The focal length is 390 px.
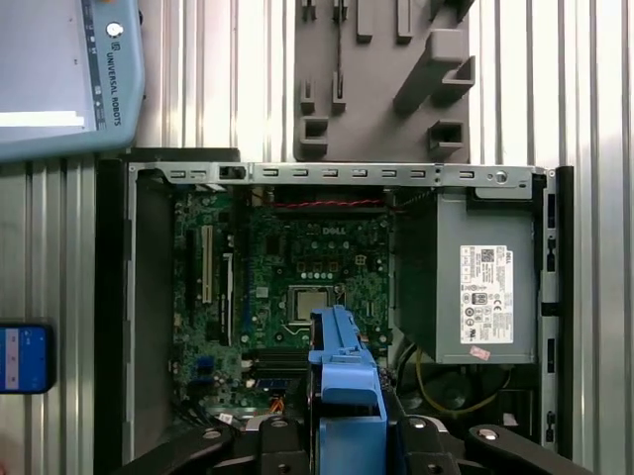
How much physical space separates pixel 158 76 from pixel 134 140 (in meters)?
0.081

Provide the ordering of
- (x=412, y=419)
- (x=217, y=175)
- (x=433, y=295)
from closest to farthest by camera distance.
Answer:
(x=412, y=419) → (x=217, y=175) → (x=433, y=295)

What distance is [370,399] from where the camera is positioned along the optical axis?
12.4cm

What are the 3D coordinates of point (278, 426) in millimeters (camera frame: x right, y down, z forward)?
(-11, 51, 109)

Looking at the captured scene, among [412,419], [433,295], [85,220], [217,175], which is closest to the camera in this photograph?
[412,419]

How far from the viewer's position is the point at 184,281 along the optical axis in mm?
438

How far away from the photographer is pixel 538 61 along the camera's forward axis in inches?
18.57

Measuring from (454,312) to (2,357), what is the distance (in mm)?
488

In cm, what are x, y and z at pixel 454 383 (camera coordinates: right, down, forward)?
(16.0, 16.5, 45.4)

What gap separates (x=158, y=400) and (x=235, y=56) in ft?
1.268

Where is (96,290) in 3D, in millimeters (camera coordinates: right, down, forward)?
(-161, 36, 284)

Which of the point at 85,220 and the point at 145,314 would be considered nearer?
the point at 145,314

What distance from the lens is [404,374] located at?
1.487 feet

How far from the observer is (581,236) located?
470mm

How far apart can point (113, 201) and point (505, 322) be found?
31.3 centimetres

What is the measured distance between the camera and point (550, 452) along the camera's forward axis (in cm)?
9.7

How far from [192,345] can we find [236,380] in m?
0.063

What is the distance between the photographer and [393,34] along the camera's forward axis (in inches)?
17.91

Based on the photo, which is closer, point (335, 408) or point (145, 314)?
point (335, 408)

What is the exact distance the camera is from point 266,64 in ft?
1.515

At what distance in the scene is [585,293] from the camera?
0.469 meters

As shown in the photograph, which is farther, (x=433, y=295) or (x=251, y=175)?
(x=433, y=295)

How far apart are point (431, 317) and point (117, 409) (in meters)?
0.251
